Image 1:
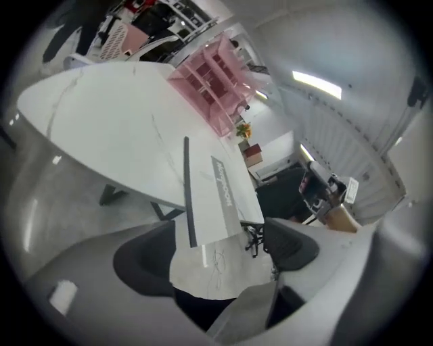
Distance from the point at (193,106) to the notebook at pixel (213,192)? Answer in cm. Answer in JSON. {"estimate_cm": 33.6}
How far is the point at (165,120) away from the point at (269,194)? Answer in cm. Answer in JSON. {"estimate_cm": 111.4}
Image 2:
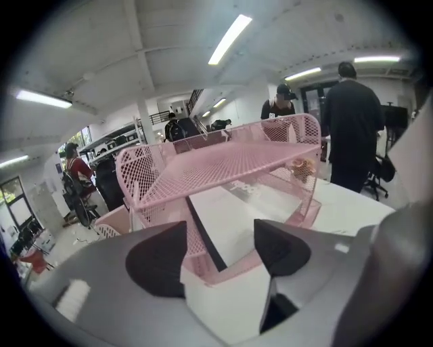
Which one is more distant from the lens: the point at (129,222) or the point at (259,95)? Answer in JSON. {"estimate": "point at (259,95)"}
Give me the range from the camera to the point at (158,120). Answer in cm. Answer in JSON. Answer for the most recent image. {"estimate_cm": 709.3}
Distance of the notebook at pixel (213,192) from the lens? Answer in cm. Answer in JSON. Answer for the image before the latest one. {"estimate_cm": 19.9}
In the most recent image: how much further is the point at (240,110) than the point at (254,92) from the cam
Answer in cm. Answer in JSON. {"estimate_cm": 89.6}
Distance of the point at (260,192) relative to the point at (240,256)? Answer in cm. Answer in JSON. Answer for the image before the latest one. {"estimate_cm": 114.3}
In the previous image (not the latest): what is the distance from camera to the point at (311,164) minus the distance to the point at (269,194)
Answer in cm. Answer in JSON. {"estimate_cm": -80.0}
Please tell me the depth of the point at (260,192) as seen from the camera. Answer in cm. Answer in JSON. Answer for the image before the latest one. {"estimate_cm": 109.7}
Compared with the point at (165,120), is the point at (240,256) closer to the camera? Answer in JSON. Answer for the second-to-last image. {"estimate": false}
